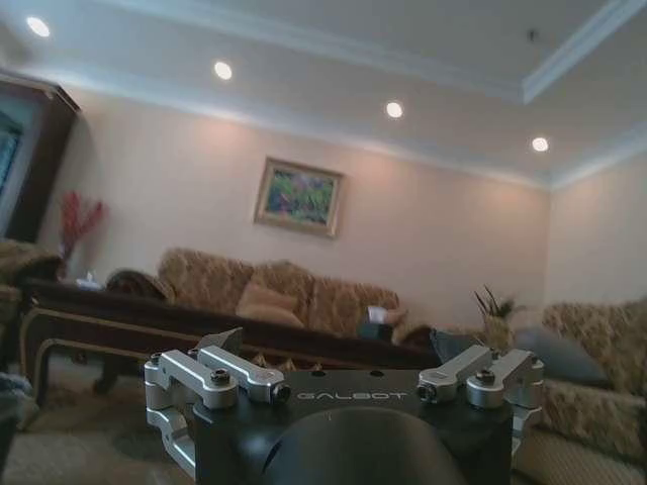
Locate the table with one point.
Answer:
(202, 327)

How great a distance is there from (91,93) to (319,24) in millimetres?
2314

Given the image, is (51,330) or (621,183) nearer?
(51,330)

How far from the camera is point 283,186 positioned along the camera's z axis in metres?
3.75

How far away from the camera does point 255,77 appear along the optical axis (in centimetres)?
340.7

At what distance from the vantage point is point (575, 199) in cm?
375.3

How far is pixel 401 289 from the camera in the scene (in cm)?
371.7

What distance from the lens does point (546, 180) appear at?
13.555 ft

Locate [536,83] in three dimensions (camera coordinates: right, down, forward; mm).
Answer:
(1634, -1224, 2945)

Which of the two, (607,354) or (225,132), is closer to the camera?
(607,354)

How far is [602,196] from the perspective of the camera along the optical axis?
3450 millimetres

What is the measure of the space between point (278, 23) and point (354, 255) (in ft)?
6.63

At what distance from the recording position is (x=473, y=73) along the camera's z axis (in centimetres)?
305.0

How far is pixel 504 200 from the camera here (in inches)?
159.27

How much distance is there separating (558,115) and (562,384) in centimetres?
242.9

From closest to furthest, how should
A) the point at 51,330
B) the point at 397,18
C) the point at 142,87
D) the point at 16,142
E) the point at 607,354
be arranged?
the point at 51,330, the point at 607,354, the point at 397,18, the point at 16,142, the point at 142,87

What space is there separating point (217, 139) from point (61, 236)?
1586 mm

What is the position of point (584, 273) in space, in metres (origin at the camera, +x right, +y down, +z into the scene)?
(2.341, 0.243, 3.451)
